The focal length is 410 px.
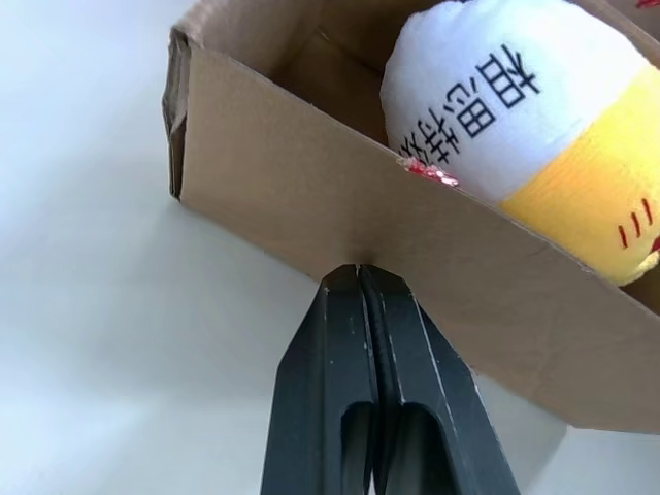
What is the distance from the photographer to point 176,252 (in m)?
0.11

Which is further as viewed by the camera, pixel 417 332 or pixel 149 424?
pixel 149 424

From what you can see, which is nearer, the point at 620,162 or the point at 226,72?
the point at 226,72

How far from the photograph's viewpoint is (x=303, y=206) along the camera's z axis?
88 millimetres

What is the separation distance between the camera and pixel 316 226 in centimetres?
9.3

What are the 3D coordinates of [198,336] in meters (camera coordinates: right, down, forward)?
(-0.034, 0.023, 0.105)

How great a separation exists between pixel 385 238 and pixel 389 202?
13 millimetres

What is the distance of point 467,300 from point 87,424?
0.09 metres

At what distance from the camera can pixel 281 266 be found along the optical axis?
0.12 metres

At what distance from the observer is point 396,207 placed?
7.6 cm

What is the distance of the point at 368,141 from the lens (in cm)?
6.5

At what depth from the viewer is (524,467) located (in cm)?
12.7

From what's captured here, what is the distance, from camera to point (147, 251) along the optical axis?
108mm

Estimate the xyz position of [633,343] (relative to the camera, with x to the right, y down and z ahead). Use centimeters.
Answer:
(6.4, 2.0, 8.5)

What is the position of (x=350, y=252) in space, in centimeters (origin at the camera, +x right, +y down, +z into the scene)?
(0.5, 0.1, 9.7)

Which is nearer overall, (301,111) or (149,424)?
(301,111)

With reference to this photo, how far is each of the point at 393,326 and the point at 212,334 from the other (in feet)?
0.19

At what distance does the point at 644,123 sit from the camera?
95mm

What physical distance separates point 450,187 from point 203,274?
0.07 metres

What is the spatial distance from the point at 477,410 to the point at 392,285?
30 mm
